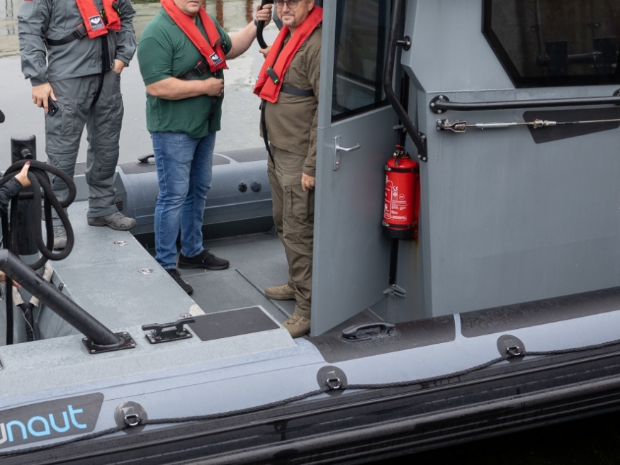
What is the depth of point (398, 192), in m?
3.949
